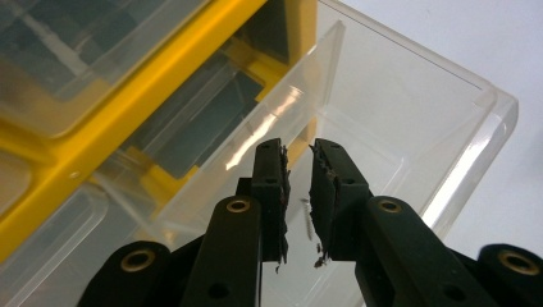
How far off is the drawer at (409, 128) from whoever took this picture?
151 mm
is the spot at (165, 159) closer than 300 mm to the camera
Yes
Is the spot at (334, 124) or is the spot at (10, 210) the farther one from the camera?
The spot at (334, 124)
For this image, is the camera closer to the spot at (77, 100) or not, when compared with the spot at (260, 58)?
Yes
